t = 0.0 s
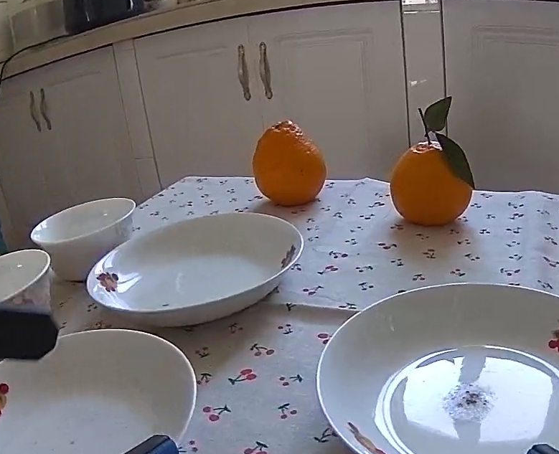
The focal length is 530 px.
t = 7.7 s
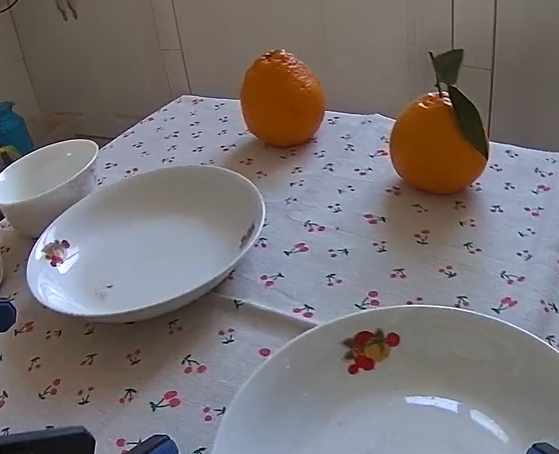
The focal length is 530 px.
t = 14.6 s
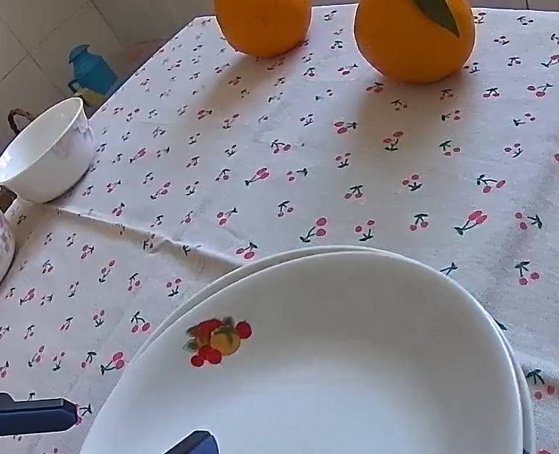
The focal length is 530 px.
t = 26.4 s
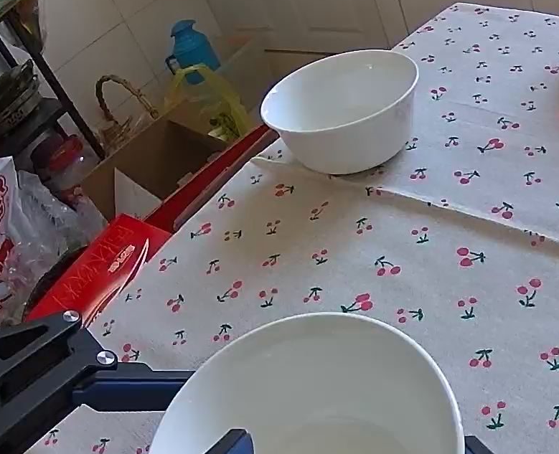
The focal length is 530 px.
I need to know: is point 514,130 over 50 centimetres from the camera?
no
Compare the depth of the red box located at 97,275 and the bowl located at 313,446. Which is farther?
the red box
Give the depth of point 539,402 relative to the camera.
20.7 centimetres
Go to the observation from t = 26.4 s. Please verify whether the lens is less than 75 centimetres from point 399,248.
yes
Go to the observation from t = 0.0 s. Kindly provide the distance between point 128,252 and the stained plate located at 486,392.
33.9 centimetres
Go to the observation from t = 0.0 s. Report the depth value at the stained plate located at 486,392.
27.5 centimetres
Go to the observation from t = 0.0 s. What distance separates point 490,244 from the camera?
46.1 centimetres
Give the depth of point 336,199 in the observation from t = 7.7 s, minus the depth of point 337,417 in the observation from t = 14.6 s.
28.0 centimetres
